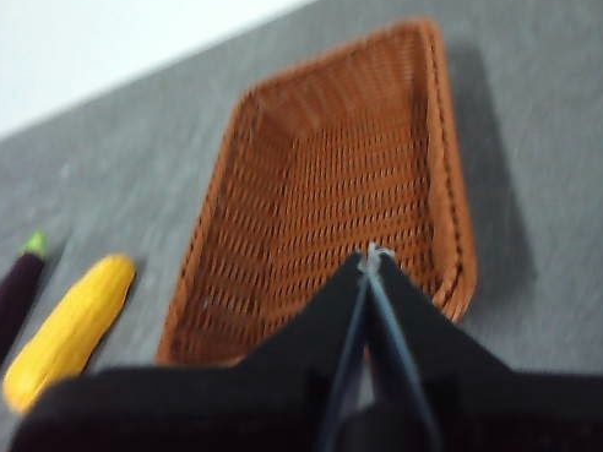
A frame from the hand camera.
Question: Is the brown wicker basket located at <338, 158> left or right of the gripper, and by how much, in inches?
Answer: 1.1 left

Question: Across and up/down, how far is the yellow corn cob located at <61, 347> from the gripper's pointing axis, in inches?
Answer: 9.3 left, 8.4 down

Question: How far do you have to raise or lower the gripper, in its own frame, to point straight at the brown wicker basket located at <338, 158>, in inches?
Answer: 3.7 down

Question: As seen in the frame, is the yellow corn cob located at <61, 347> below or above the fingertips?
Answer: below

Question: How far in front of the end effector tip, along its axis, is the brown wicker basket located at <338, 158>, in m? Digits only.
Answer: 0.307

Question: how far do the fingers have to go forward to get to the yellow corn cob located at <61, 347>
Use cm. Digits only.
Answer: 22.4

